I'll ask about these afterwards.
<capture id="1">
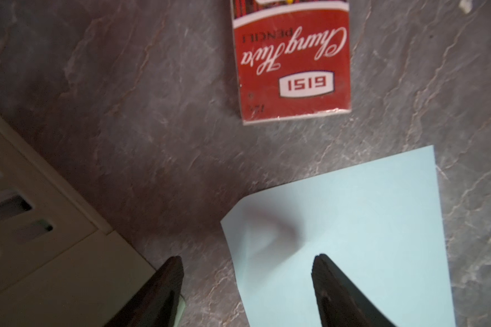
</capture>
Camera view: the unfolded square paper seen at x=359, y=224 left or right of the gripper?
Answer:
right
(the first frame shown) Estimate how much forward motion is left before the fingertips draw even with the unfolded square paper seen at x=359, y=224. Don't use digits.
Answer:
sixteen millimetres
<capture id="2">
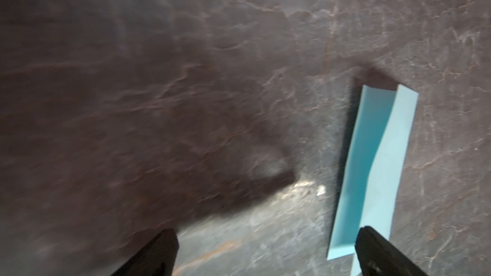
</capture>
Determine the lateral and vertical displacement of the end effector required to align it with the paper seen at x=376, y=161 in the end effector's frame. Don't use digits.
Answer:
eighty-one millimetres right, five millimetres up
